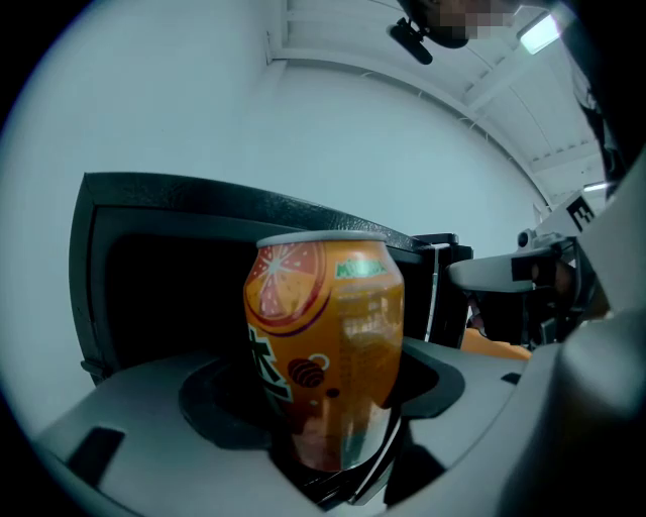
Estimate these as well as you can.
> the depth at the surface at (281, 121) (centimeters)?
78.4 cm.
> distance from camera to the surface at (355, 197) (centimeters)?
87.1 cm.
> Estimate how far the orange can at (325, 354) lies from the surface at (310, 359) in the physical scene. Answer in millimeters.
9 mm.
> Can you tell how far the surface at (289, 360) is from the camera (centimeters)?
7.2 cm.
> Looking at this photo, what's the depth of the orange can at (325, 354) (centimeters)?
7.1 cm.
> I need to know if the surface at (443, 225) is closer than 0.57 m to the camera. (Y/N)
N.
